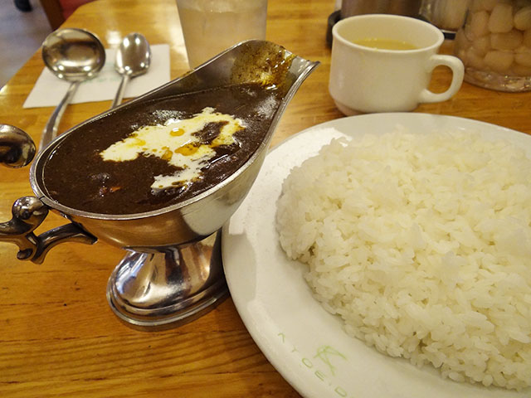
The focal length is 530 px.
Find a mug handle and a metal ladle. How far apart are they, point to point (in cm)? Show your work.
Mug handle: pixel (455, 78), depth ≈ 43.9 cm
Metal ladle: pixel (69, 67), depth ≈ 52.9 cm
Offset across the image ≈ 35.7 cm
Depth offset = 52.9 − 43.9 = 9.0 cm
Distance = √(offset across the image² + depth offset²) = √(35.7² + 9.0²) = 36.8 cm
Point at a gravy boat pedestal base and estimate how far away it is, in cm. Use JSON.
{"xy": [168, 284], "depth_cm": 32.9}
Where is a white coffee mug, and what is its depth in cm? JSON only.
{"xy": [387, 67], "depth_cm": 43.1}
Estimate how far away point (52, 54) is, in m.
0.528
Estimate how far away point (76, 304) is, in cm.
33.2
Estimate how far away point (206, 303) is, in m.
0.331
